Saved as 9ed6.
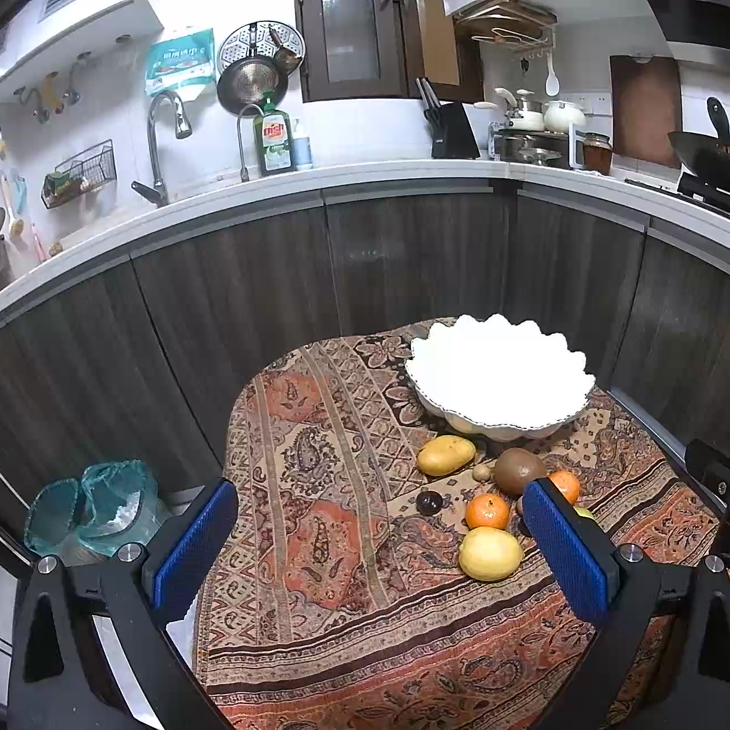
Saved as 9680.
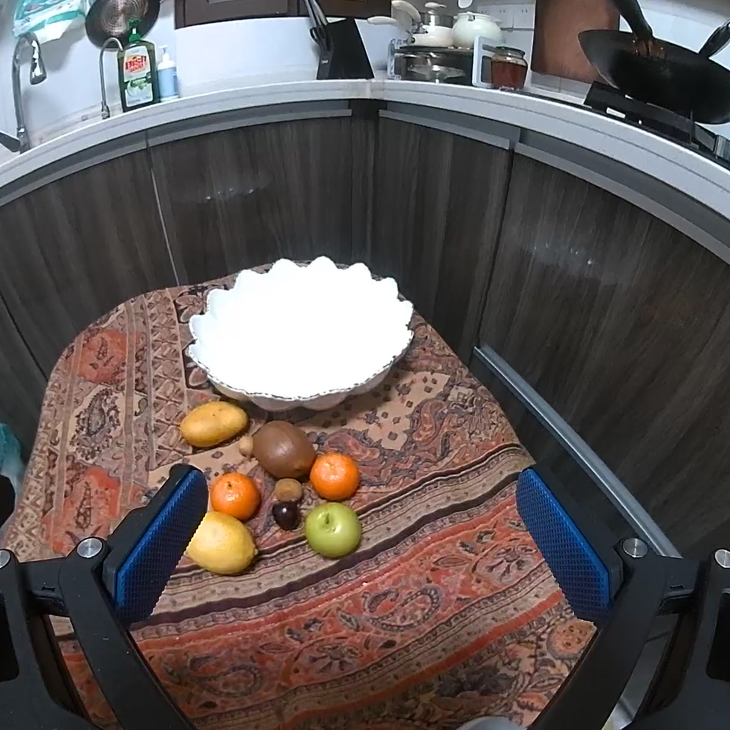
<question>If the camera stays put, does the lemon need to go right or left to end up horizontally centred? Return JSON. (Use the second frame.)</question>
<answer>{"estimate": "right"}</answer>
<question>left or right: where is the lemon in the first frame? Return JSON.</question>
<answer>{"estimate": "right"}</answer>
